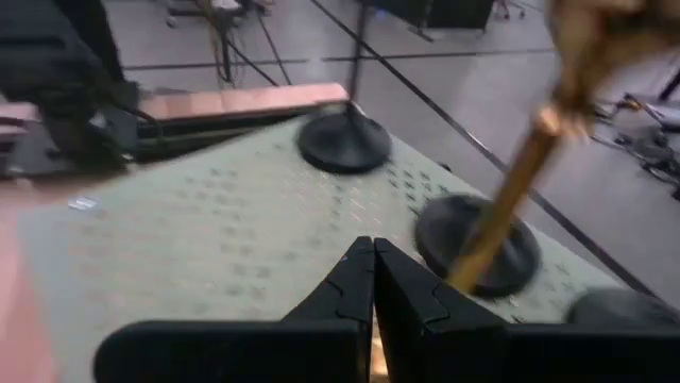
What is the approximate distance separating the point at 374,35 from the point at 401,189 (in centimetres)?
368.9

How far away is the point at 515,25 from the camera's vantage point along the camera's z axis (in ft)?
14.251

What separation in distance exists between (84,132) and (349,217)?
0.370m

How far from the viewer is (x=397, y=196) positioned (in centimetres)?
22.0

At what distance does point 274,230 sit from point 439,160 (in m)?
1.953

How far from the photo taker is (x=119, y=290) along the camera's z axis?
0.152m

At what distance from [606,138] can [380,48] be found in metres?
1.991

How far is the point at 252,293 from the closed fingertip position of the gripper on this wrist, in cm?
7.7

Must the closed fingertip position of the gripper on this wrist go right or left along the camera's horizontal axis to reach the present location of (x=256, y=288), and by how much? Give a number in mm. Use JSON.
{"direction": "left", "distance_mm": 50}

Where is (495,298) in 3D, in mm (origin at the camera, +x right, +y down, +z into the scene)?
(78, 53, 171)

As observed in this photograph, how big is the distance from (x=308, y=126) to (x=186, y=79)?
2.492 meters

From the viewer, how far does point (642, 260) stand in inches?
63.89

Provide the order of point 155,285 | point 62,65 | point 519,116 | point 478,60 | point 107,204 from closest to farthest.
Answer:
point 155,285 < point 107,204 < point 62,65 < point 519,116 < point 478,60

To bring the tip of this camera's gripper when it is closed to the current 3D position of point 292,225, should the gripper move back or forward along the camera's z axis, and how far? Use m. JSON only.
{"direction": "forward", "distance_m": 0.084}

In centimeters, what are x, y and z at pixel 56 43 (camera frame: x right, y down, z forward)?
(-28.0, -14.7, 33.8)

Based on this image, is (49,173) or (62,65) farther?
(49,173)

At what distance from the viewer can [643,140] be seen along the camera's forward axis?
8.052 ft

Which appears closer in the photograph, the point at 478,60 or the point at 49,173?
the point at 49,173

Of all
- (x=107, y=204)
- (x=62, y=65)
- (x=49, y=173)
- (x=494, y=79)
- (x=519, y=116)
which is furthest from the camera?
(x=494, y=79)

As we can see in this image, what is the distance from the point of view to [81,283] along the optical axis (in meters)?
0.152

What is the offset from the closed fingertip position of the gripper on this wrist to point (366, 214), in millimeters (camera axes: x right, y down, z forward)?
(5, -5, 97)

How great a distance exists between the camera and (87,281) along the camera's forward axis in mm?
153

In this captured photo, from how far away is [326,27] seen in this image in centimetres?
353.9

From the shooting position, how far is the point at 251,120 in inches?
20.48

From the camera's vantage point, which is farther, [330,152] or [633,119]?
[633,119]

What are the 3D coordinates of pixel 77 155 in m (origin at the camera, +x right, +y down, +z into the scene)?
(-0.313, -0.043, 0.406)

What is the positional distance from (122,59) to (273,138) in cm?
288.2
